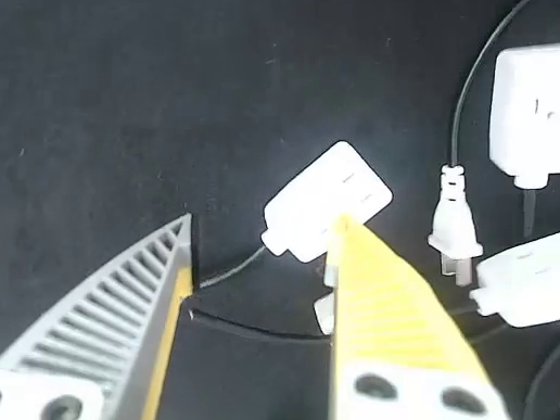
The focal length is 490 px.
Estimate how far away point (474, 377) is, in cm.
7.5
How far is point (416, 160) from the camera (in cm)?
21.7
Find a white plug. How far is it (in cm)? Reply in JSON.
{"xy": [453, 236], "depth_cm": 21.0}
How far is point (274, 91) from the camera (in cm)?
20.8
